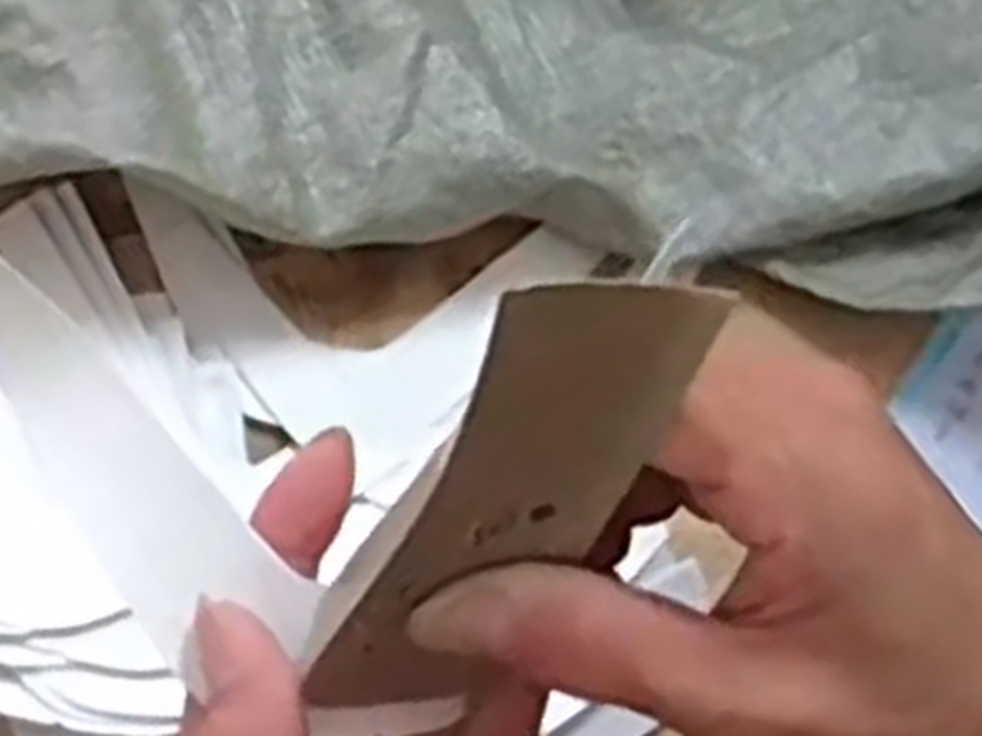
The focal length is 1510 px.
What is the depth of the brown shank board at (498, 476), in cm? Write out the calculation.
Endpoints: (633, 283), (381, 704)
True size: about 8.5 cm
Size in the image = sqrt((633 - 381)^2 + (704 - 283)^2) = 491 px
Depth = focal length * true size / size in the image = 1510 * 8.5 / 491 = 26.1 cm
